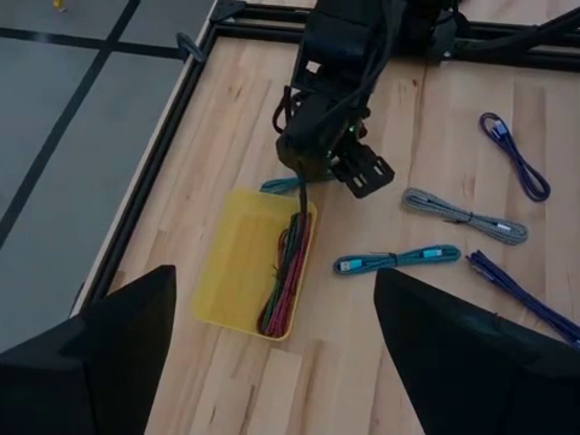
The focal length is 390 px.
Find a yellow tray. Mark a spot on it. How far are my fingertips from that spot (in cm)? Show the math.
Where the fingertips would meet: pixel (284, 289), depth ≈ 11.0 cm
Yellow tray: pixel (236, 284), depth ≈ 55.3 cm
Forward = object depth - fingertip depth = 55.3 - 11.0 = 44.3 cm
Right of the fingertips ≈ -2.7 cm
Down from the fingertips ≈ 7.1 cm
Straight-line distance = sqrt(forward^2 + right^2 + down^2) = sqrt(44.3^2 + (-2.7)^2 + 7.1^2) = 44.9 cm
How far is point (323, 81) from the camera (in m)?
0.404
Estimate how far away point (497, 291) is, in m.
0.508
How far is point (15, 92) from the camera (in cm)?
204.6
